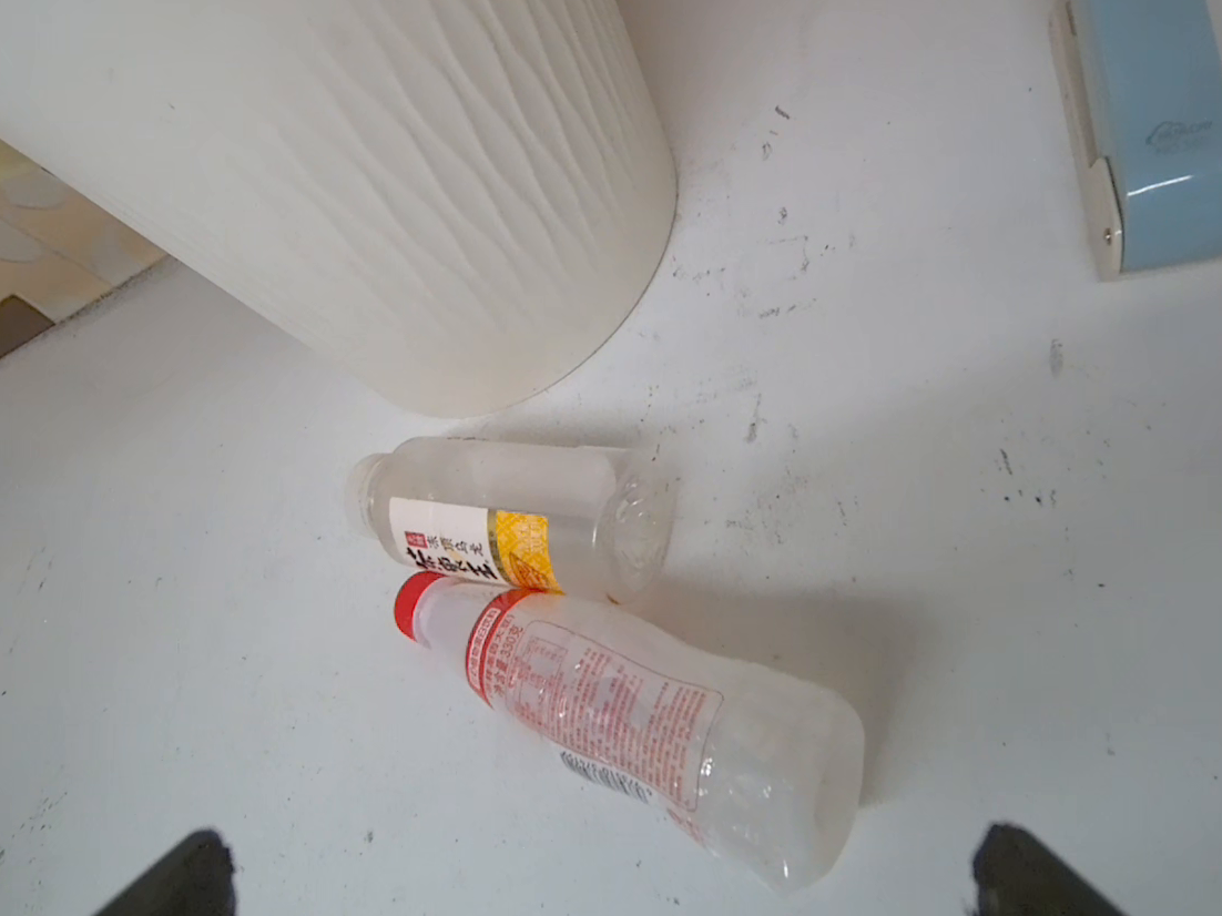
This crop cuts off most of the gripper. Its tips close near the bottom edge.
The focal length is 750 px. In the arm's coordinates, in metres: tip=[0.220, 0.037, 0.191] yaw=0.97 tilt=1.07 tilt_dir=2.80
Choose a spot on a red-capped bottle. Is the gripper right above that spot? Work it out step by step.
Red-capped bottle: pixel (644, 723)
Spot straight below the gripper: (843, 903)
Gap right in the picture ≈ -0.043 m
Gap up in the picture ≈ 0.045 m
Picture right, in the arm's axes = (cos(yaw), sin(yaw)) = (cos(0.97), sin(0.97)) = (0.565, 0.825)
Picture up, in the arm's axes = (-sin(yaw), cos(yaw)) = (-0.825, 0.565)
Move = gap right * picture right + gap up * picture up = -0.043 * (0.565, 0.825) + 0.045 * (-0.825, 0.565) = (-0.061, -0.010) m
New position = tip + move = (0.220, 0.037) + (-0.061, -0.010) = (0.159, 0.027) m
Distance to move = sqrt((-0.061)^2 + (-0.010)^2) = 0.062 m
Lined up (within 0.02 m)? 0.062 >= 0.02, so no
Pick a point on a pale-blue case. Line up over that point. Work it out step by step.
Pale-blue case: pixel (1152, 65)
Spot straight below the gripper: (843, 903)
Gap right in the picture ≈ 0.151 m
Gap up in the picture ≈ 0.229 m
Picture right, in the arm's axes = (cos(yaw), sin(yaw)) = (cos(0.97), sin(0.97)) = (0.565, 0.825)
Picture up, in the arm's axes = (-sin(yaw), cos(yaw)) = (-0.825, 0.565)
Move = gap right * picture right + gap up * picture up = 0.151 * (0.565, 0.825) + 0.229 * (-0.825, 0.565) = (-0.104, 0.254) m
New position = tip + move = (0.220, 0.037) + (-0.104, 0.254) = (0.116, 0.291) m
Distance to move = sqrt((-0.104)^2 + 0.254^2) = 0.274 m
Lined up before moving (within 0.02 m)? 0.274 >= 0.02, so no
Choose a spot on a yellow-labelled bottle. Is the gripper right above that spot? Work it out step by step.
Yellow-labelled bottle: pixel (511, 520)
Spot straight below the gripper: (843, 903)
Gap right in the picture ≈ -0.097 m
Gap up in the picture ≈ 0.122 m
Picture right, in the arm's axes = (cos(yaw), sin(yaw)) = (cos(0.97), sin(0.97)) = (0.565, 0.825)
Picture up, in the arm's axes = (-sin(yaw), cos(yaw)) = (-0.825, 0.565)
Move = gap right * picture right + gap up * picture up = -0.097 * (0.565, 0.825) + 0.122 * (-0.825, 0.565) = (-0.155, -0.011) m
New position = tip + move = (0.220, 0.037) + (-0.155, -0.011) = (0.065, 0.026) m
Distance to move = sqrt((-0.155)^2 + (-0.011)^2) = 0.155 m
Lined up (within 0.02 m)? 0.155 >= 0.02, so no
